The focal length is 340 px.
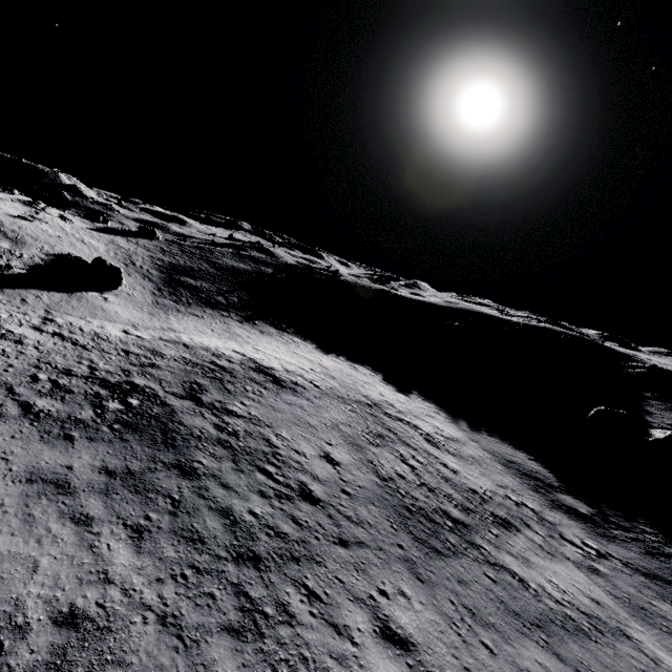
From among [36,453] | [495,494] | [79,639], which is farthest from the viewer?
[495,494]

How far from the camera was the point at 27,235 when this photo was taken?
33.1m

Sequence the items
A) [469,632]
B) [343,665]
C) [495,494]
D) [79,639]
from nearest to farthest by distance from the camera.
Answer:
1. [79,639]
2. [343,665]
3. [469,632]
4. [495,494]

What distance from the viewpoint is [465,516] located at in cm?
1647

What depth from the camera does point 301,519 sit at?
13.1 metres

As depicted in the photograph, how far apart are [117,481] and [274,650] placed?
7.77m

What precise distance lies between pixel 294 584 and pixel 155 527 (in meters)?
4.85

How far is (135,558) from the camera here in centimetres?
991

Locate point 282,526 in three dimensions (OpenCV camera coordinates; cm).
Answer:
(-197, 709, 1249)

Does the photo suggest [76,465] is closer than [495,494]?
Yes

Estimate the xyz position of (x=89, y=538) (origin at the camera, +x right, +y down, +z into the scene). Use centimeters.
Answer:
(-736, 604, 1005)

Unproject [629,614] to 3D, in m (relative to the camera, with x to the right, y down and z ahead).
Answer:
(12.13, 11.52, 13.88)

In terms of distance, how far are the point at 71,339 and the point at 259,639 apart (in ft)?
68.4

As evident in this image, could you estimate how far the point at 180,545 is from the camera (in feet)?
35.0

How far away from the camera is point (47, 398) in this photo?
15219 millimetres

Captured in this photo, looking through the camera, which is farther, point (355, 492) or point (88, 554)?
point (355, 492)

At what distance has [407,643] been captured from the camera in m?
9.97

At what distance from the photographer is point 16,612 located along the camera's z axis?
7910mm

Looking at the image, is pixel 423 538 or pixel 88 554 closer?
pixel 88 554

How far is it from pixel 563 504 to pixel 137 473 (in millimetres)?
23328

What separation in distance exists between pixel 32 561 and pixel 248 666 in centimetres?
638

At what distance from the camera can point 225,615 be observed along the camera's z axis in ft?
30.2

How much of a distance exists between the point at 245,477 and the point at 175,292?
3100 cm
